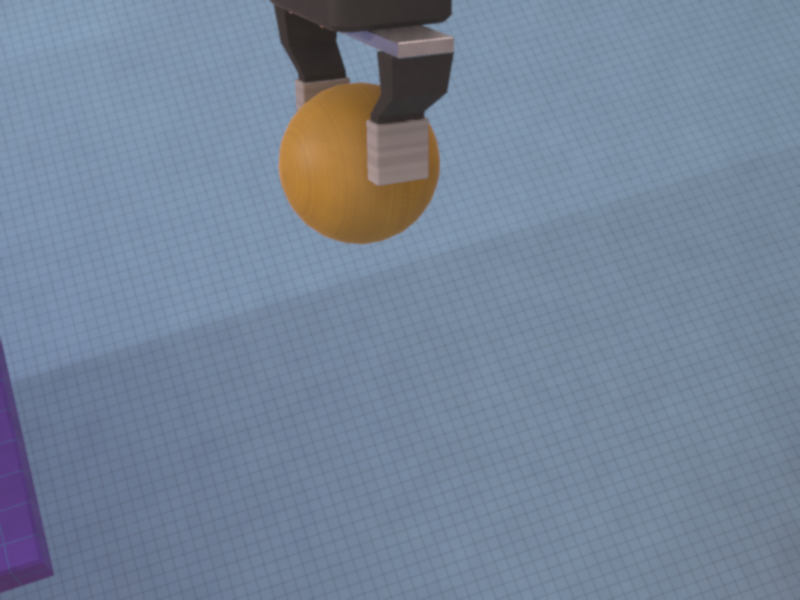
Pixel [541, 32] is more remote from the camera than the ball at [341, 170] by 117.8 cm.
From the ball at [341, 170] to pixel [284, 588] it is 90.1 cm.
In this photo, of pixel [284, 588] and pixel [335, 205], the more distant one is pixel [284, 588].
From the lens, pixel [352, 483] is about 140.4 cm away.
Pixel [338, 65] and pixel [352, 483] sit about 87.8 cm from each other.
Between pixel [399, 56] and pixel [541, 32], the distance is 126.8 cm.
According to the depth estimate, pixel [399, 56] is 47.6 cm from the camera.
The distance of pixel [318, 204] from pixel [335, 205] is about 0.8 cm.
